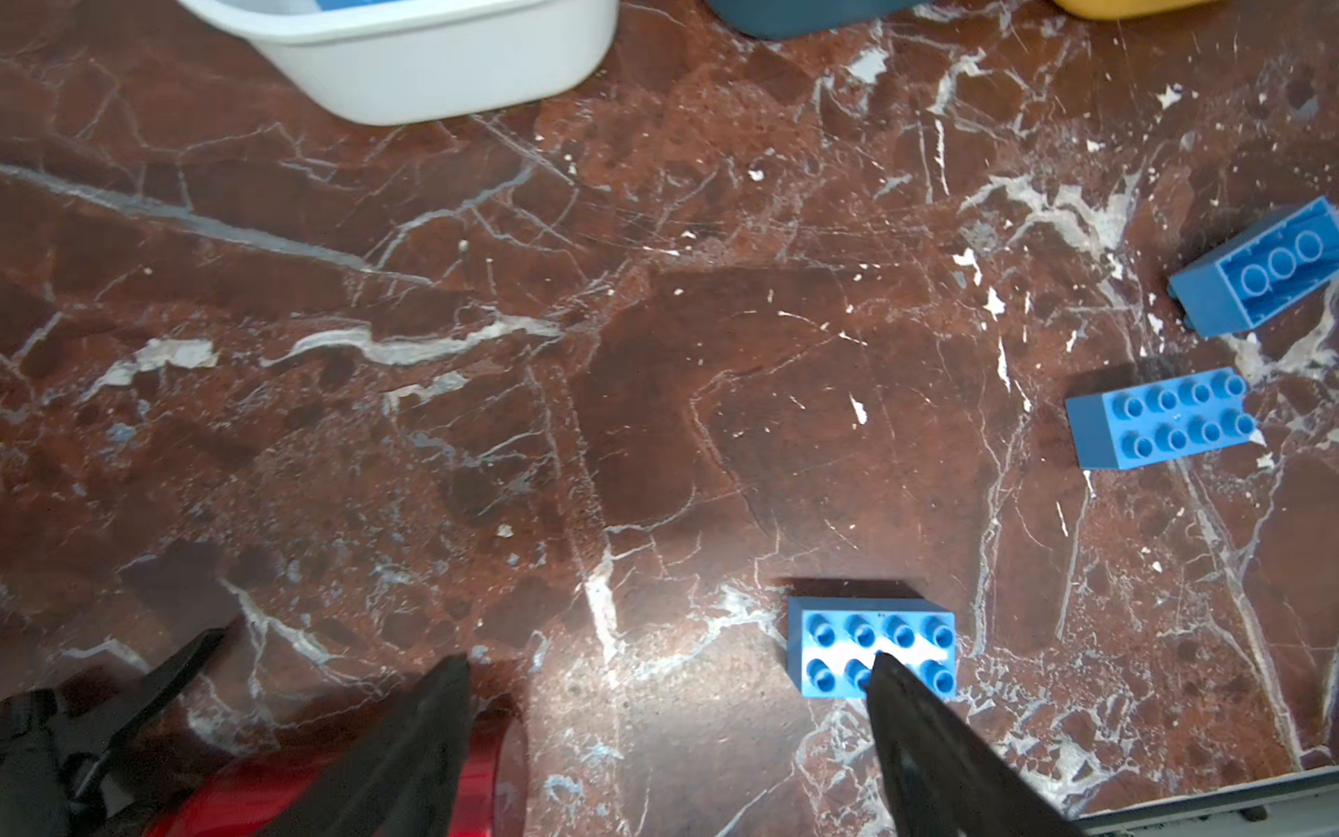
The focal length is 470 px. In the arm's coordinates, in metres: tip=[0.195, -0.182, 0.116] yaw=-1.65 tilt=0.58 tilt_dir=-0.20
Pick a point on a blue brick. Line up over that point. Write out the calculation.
Blue brick: at (844, 632)
Going straight down, the gripper lands at: (642, 571)
Offset right in the picture ≈ 0.080 m
Offset up in the picture ≈ -0.020 m
Picture right, in the arm's axes = (cos(yaw), sin(yaw)) = (cos(-1.65), sin(-1.65)) = (-0.079, -0.997)
Picture up, in the arm's axes = (-sin(yaw), cos(yaw)) = (0.997, -0.079)
Move = offset right × picture right + offset up × picture up = 0.080 × (-0.079, -0.997) + (-0.020) × (0.997, -0.079) = (-0.026, -0.078) m
New position = tip + move = (0.195, -0.182) + (-0.026, -0.078) = (0.169, -0.260) m
Distance to move = √((-0.026)² + (-0.078)²) = 0.082 m
Lined up already (within 0.02 m)? 0.082 ≥ 0.02, so no
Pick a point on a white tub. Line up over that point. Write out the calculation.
White tub: at (397, 62)
Going straight down, the gripper lands at: (642, 571)
Offset right in the picture ≈ -0.089 m
Offset up in the picture ≈ 0.175 m
Picture right, in the arm's axes = (cos(yaw), sin(yaw)) = (cos(-1.65), sin(-1.65)) = (-0.079, -0.997)
Picture up, in the arm's axes = (-sin(yaw), cos(yaw)) = (0.997, -0.079)
Move = offset right × picture right + offset up × picture up = -0.089 × (-0.079, -0.997) + 0.175 × (0.997, -0.079) = (0.182, 0.075) m
New position = tip + move = (0.195, -0.182) + (0.182, 0.075) = (0.377, -0.107) m
Distance to move = √(0.182² + 0.075²) = 0.197 m
Lined up already (within 0.02 m)? 0.197 ≥ 0.02, so no
